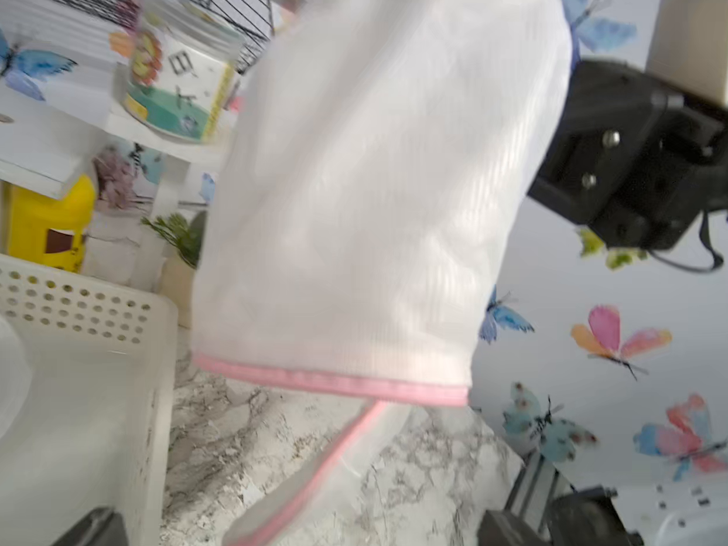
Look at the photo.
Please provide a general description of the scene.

A white fabric item with pink edging hangs in the foreground above a marble-patterned surface, with black robotic hardware visible nearby. A pale perforated basket, a plant and a small shelf holding a jar are on the left. The background is decorated with colorful winged insects.

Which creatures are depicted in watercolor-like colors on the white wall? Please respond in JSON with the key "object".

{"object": "butterflies"}

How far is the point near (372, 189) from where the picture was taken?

14 cm

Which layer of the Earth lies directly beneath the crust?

The mantle lies directly beneath the Earth's crust.

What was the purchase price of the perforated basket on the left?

The price of the basket cannot be determined from the photo.

